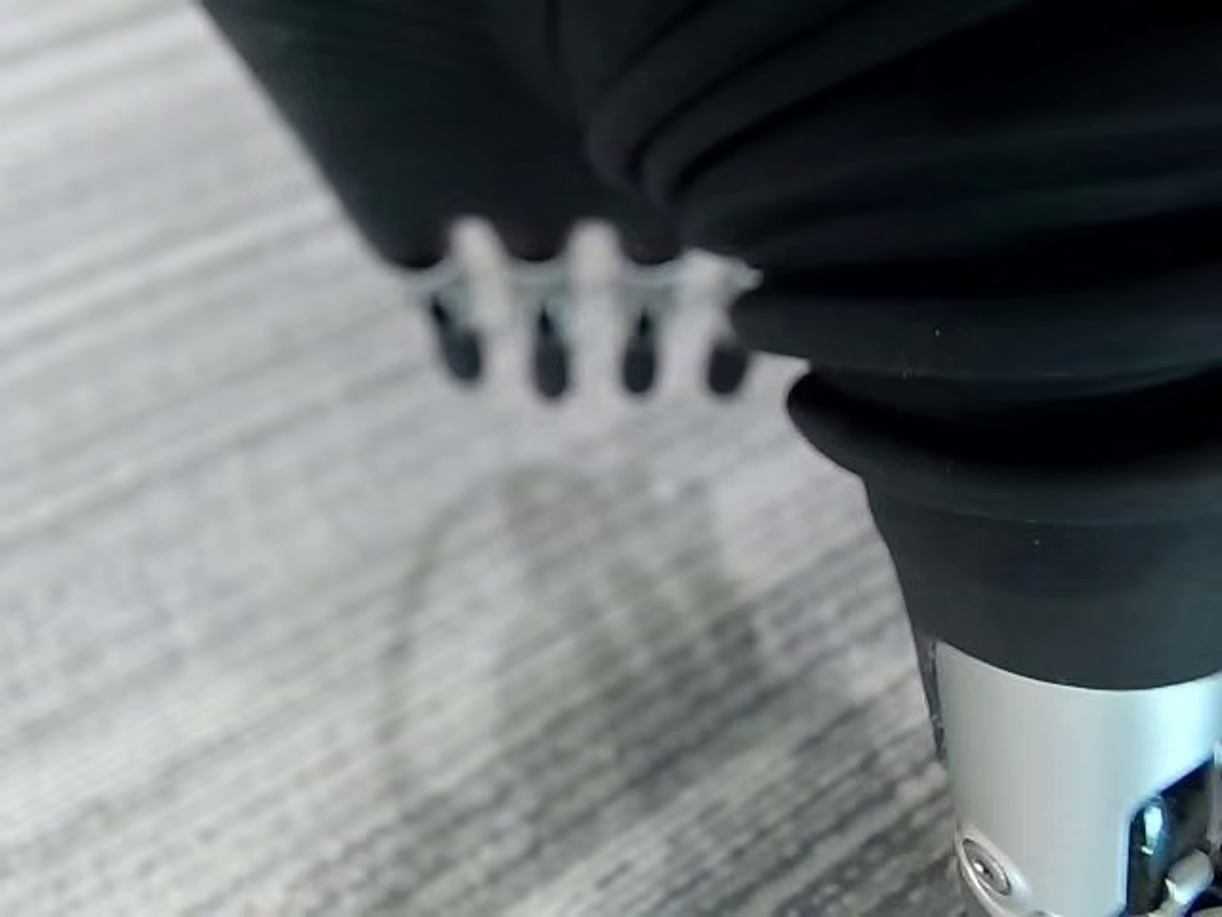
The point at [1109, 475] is fourteen centimetres above the floor.
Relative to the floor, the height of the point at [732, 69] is sixteen centimetres.
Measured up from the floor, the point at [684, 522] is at zero centimetres.
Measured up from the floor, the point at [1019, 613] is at twelve centimetres.
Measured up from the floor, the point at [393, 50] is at fifteen centimetres.
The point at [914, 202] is sixteen centimetres above the floor.
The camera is nineteen centimetres above the floor.
